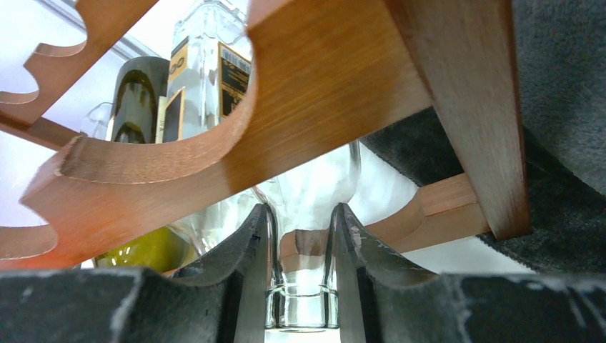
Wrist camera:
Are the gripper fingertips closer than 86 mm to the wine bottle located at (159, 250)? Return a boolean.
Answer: false
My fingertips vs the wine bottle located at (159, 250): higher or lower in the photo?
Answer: higher
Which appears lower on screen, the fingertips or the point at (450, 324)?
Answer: the point at (450, 324)
